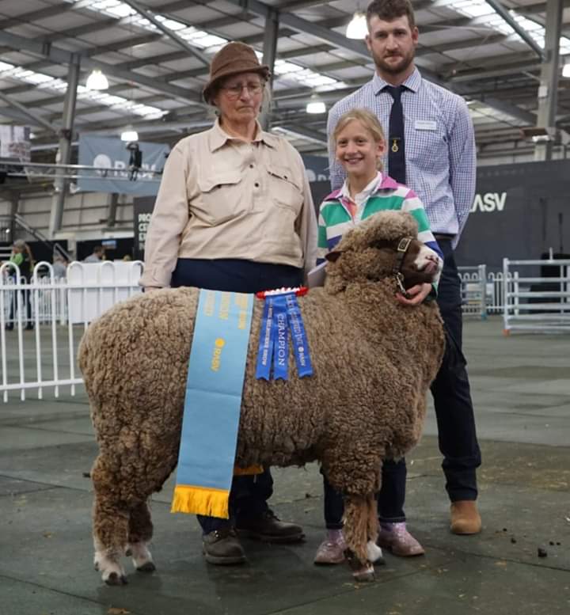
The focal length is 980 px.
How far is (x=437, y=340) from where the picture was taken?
141 inches

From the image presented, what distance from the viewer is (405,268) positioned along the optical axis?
3488 mm

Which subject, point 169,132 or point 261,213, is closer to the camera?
point 261,213

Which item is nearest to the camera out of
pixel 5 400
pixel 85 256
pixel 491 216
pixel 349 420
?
pixel 349 420

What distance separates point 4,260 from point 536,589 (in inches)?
1233

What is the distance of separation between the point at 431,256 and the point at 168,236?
1.01 metres

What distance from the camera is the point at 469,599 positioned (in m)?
3.15

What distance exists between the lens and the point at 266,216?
3.78 m

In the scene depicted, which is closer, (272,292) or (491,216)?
(272,292)

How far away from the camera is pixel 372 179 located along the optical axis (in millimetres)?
3713

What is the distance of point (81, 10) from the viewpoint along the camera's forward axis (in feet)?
81.0

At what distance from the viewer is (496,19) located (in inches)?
950

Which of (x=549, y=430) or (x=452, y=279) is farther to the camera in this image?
(x=549, y=430)

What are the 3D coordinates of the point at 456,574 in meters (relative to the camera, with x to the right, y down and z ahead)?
(0.60, 0.94, 3.45)

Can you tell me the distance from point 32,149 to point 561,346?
30.4m

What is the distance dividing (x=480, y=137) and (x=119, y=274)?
29.4 meters

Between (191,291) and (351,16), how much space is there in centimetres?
2212

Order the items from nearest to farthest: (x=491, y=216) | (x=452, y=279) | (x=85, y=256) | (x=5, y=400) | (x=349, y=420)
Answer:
(x=349, y=420) < (x=452, y=279) < (x=5, y=400) < (x=491, y=216) < (x=85, y=256)

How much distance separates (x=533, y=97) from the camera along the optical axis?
32031 mm

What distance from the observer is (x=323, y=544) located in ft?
12.2

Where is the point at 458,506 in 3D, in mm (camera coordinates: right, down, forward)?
(726, 834, 4090)

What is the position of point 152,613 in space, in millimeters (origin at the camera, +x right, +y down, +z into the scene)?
(-419, 968, 3090)

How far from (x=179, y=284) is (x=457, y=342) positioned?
1190 mm
